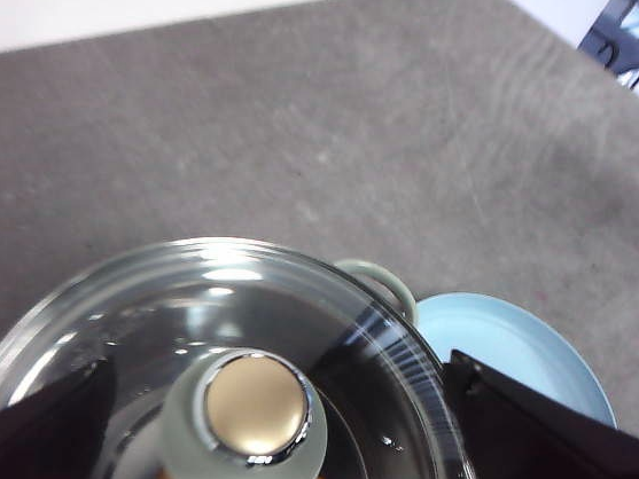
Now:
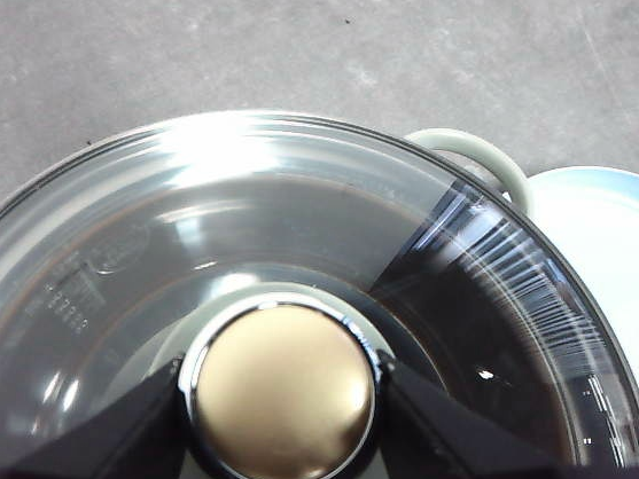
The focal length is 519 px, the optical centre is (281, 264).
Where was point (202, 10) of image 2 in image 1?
[188, 154]
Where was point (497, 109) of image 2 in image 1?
[407, 246]
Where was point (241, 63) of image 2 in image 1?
[216, 196]
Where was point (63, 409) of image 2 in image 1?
hidden
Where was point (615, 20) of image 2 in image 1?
[496, 188]
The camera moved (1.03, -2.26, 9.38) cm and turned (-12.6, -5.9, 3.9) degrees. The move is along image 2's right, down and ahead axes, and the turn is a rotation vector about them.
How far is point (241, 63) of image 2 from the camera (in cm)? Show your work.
Match in image 1: (216, 196)
Lens distortion: small
Without the rotation = (216, 196) rotated by (12.6, 5.9, -3.9) degrees = (259, 79)
Disparity in x = 259 − 241 = 18 px
Pixels from centre = 259 − 281 = -22 px
Depth = (focal length × move right − pixels from centre × move ahead) ÷ disparity = (519 × 1.03 − (-22) × 9.38) ÷ 18 = (534.57 − (-206.36)) ÷ 18 = 740.93 ÷ 18 = 41.2 cm
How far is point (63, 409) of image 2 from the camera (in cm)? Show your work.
Match in image 1: hidden, so can't triangulate
Depth ≈ 19.7 cm
